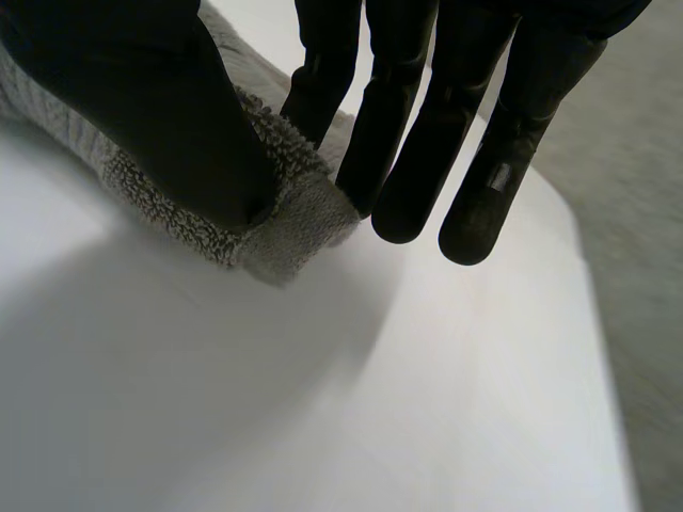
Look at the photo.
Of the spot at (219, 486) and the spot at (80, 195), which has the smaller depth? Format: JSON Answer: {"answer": "spot at (219, 486)"}
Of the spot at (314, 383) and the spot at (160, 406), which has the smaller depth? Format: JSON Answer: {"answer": "spot at (160, 406)"}
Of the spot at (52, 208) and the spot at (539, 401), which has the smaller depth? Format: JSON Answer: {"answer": "spot at (52, 208)"}
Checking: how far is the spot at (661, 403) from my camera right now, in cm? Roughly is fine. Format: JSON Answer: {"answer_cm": 70}
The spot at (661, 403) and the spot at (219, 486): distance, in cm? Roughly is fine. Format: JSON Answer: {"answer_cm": 84}
